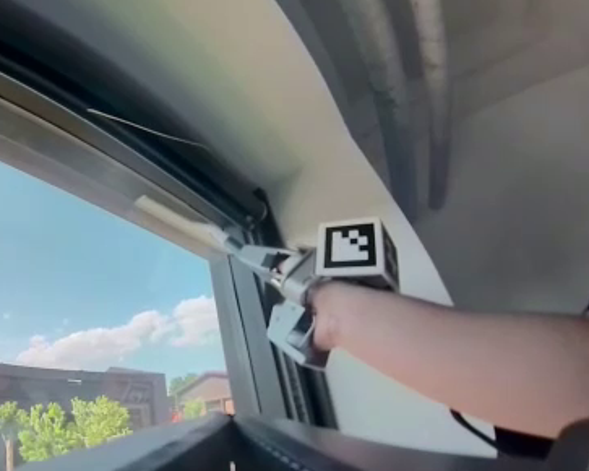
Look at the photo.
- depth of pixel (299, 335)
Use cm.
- 24.2 centimetres
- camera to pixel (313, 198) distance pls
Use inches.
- 22.5 inches
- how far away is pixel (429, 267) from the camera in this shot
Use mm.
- 421 millimetres
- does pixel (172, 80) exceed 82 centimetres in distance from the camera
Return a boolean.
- false
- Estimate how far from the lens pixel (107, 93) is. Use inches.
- 10.0 inches
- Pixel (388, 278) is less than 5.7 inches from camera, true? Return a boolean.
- false
